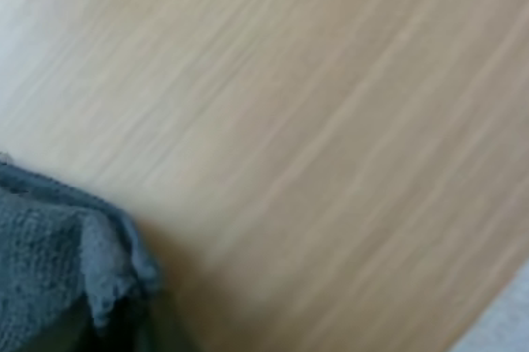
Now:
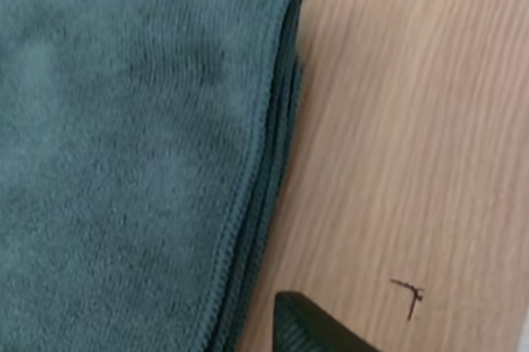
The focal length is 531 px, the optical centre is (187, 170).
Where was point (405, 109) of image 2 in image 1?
out of view
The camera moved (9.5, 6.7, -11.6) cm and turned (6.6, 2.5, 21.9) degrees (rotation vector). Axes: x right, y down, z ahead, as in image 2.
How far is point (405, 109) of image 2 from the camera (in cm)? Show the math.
In image 1: out of view, so can't triangulate
Depth ~ 17.0 cm
